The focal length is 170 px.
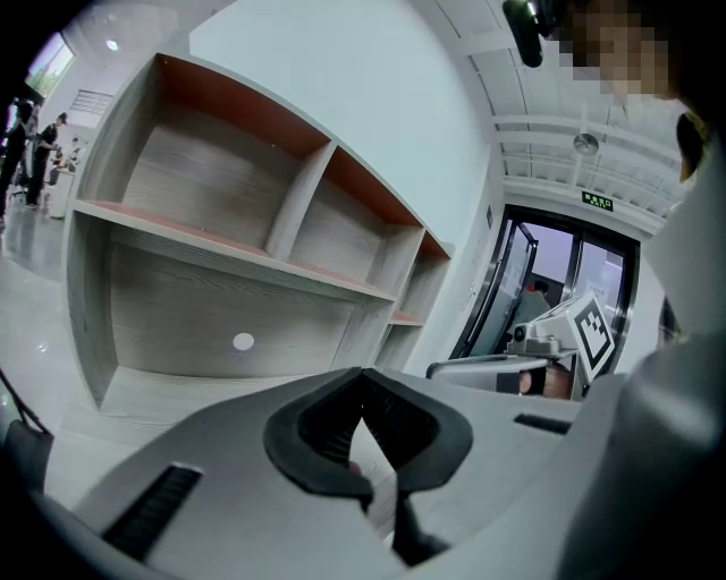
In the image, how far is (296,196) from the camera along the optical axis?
0.24 m

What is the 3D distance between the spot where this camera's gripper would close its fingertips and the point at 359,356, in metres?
0.41

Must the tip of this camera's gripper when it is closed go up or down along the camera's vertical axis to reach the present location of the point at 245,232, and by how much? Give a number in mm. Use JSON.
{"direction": "up", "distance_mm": 162}

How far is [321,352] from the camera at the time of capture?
0.52m

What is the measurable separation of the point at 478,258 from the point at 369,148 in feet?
5.07

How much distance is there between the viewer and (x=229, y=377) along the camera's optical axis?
1.118 ft

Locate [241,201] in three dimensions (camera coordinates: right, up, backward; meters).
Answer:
(-0.232, 0.165, -0.264)

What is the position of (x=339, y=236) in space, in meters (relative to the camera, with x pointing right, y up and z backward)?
(-0.060, 0.133, -0.429)

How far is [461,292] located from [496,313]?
0.95 meters

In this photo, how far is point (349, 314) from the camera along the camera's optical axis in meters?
0.54

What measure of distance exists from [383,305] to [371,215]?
258 mm

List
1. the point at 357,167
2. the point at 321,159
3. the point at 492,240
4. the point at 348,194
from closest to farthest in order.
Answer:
the point at 321,159, the point at 357,167, the point at 348,194, the point at 492,240

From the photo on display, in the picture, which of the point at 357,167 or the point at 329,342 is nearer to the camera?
the point at 357,167

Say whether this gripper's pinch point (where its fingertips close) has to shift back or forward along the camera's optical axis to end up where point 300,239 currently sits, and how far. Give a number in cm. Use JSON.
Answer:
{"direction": "forward", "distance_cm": 25.5}

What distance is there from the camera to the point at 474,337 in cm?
185.5

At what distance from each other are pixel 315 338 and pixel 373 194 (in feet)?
1.37

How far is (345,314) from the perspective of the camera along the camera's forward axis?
1.723 ft

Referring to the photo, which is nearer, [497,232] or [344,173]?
[344,173]

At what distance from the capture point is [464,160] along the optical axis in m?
0.72

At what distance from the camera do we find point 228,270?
0.909 feet

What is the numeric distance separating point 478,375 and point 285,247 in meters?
0.27

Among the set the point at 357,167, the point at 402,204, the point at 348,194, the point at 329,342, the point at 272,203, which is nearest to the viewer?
the point at 357,167

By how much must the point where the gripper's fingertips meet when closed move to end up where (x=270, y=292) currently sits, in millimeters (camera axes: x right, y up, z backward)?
(-217, 41, -249)

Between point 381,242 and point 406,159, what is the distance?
0.30 meters

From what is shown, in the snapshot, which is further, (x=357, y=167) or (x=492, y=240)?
(x=492, y=240)

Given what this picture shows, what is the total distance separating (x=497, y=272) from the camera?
5.927 ft

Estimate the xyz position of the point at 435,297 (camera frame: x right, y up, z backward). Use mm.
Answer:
(275, -38, -621)
